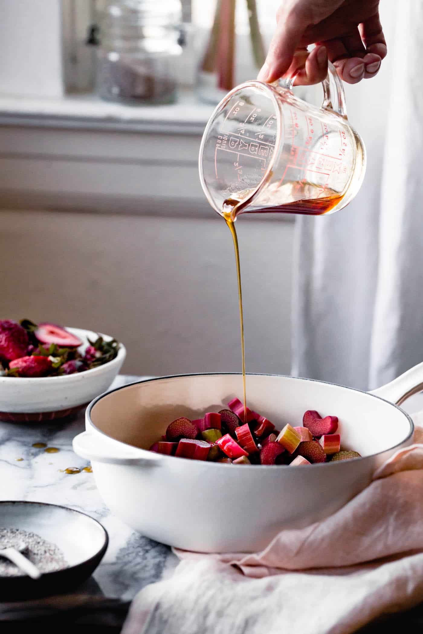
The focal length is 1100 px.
**Question:** The halved strawberry @ (56, 335) closer than 2000 mm to the lens?
**Answer:** yes

**Question:** The strawberry @ (31, 366) is how far from the camera? Tell me briefly.
**Answer:** 830 mm from the camera.

**Question:** Roughly how much farther back than point (333, 530) is point (354, 33)? Tell me briefly.
**Answer:** Around 318 mm, I think.

